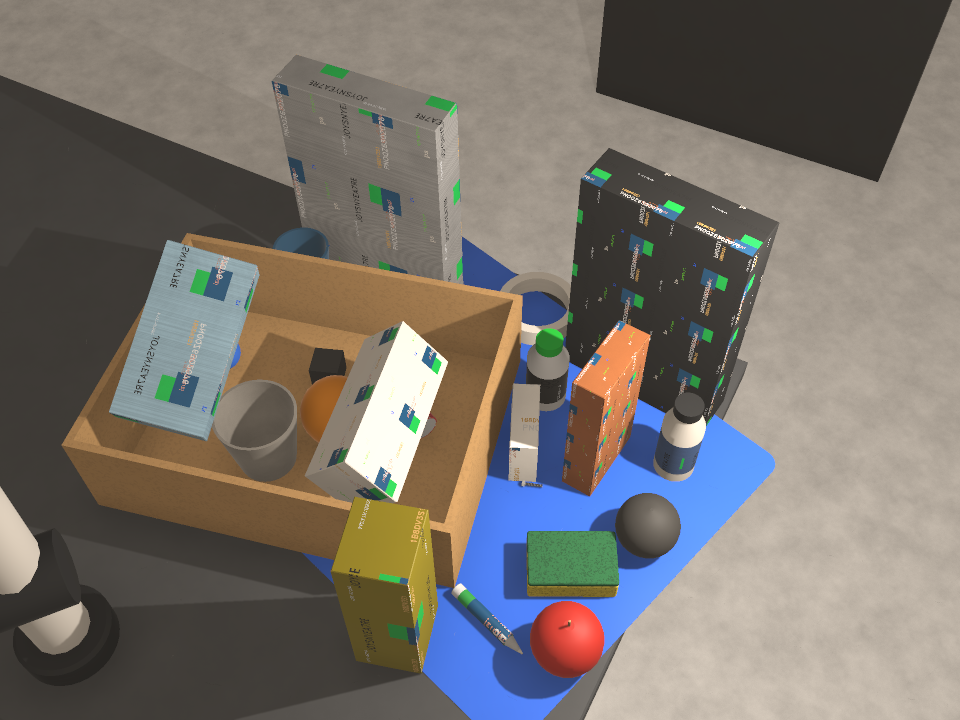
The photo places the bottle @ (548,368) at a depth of 111.7 centimetres.
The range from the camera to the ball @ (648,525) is 101.8 centimetres.
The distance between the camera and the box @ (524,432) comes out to 107.7 centimetres.
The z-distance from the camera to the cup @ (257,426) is 114.2 centimetres.
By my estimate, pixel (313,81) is 108.5 centimetres from the camera.
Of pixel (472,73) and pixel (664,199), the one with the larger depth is pixel (472,73).
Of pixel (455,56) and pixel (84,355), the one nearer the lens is pixel (84,355).
